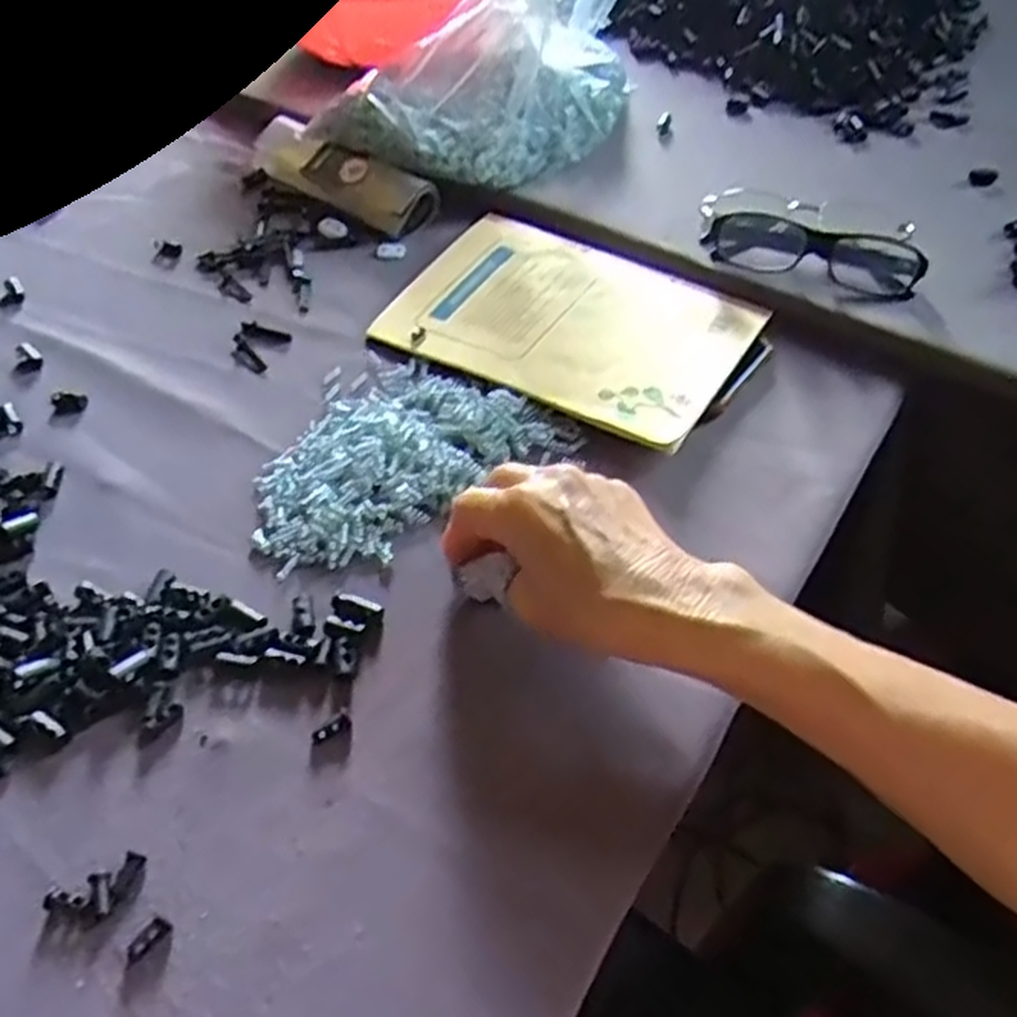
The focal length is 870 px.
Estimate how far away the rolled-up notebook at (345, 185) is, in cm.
64.0
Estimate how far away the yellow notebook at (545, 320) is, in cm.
53.3
